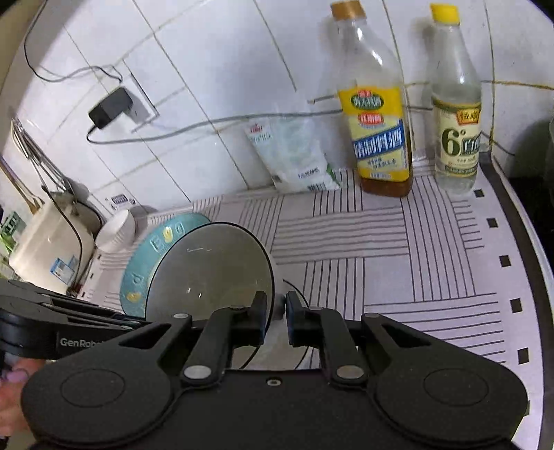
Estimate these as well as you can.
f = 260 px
### What is the true 3D distance from point (103, 298) to point (336, 53), in centimeters?
62.7 cm

### quick check: point (136, 251) or point (82, 212) closer to cam?
point (136, 251)

### Tell me: point (336, 53) or point (103, 298), which is nearer the camera?
point (336, 53)

### Quick one: point (110, 72) nearer the lens than point (348, 90)?
no

### Determine whether point (380, 178) is located at a distance greater than 40 cm from the camera.
no

